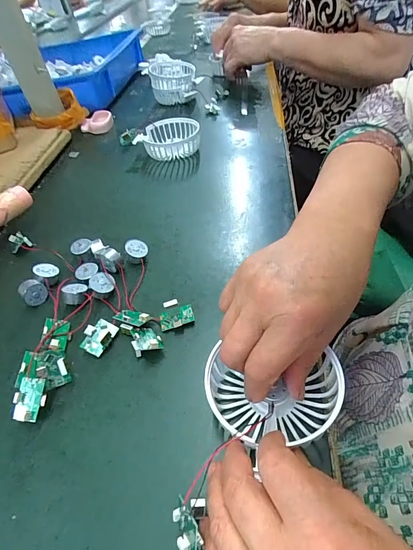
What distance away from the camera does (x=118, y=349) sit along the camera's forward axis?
285mm

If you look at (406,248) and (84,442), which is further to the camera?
(406,248)

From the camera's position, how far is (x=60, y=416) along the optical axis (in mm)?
249

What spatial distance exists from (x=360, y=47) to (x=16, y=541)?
72.6 centimetres

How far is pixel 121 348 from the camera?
285 millimetres

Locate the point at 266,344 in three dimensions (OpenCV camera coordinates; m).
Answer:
(0.035, 0.040, 0.189)

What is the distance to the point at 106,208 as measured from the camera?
45.2 centimetres

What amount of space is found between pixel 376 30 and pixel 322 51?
83 mm

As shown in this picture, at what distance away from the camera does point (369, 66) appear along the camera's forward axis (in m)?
0.554

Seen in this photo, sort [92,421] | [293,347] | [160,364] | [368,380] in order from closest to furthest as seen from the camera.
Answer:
[293,347] < [92,421] < [160,364] < [368,380]

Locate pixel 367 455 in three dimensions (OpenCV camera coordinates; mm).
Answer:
(142, 159, 280)

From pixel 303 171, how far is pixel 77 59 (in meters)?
0.590

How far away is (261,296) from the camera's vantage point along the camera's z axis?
19.3cm

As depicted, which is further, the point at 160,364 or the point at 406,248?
the point at 406,248

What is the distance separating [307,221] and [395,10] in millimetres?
493

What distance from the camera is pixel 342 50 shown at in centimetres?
55.0

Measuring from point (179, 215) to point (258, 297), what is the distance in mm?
242

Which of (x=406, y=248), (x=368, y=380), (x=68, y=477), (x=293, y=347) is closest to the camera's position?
(x=293, y=347)

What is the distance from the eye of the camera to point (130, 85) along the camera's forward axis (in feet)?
2.446

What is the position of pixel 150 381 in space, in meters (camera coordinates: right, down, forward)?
(-0.045, 0.086, 0.261)

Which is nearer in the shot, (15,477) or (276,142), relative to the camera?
(15,477)

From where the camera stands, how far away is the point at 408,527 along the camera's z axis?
0.739 feet

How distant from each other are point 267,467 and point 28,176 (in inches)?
19.34
